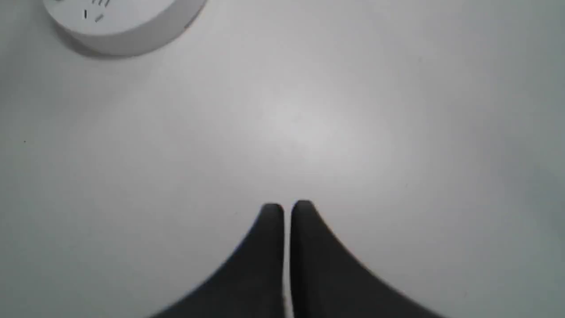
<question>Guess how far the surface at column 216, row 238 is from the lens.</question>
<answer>28.3 centimeters</answer>
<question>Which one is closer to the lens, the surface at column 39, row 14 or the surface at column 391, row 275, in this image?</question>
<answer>the surface at column 391, row 275</answer>
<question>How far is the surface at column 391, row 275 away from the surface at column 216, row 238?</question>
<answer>11.8 centimeters</answer>
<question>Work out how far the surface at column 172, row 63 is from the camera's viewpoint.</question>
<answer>32.5 centimeters</answer>
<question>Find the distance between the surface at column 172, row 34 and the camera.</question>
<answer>31.9 centimeters</answer>
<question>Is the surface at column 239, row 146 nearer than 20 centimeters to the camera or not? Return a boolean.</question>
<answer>false</answer>
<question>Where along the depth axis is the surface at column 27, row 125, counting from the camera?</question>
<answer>33.3 centimeters</answer>
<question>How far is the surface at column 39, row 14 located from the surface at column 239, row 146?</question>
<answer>23.5 centimeters</answer>
